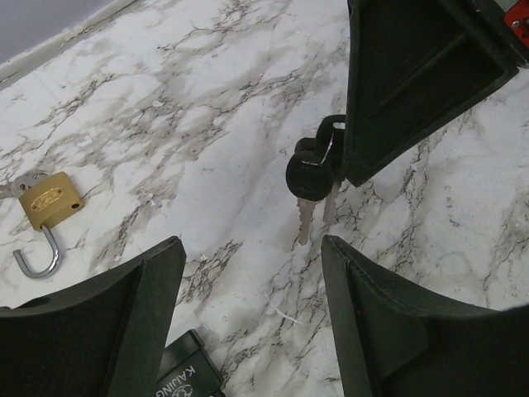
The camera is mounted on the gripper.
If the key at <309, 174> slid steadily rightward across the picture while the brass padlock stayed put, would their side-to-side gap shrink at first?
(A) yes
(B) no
(B) no
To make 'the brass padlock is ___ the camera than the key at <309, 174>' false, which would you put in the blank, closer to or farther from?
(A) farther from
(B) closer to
(B) closer to
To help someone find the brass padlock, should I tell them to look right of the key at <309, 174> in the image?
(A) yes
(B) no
(B) no
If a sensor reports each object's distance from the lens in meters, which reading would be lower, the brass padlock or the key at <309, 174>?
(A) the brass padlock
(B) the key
(B) the key
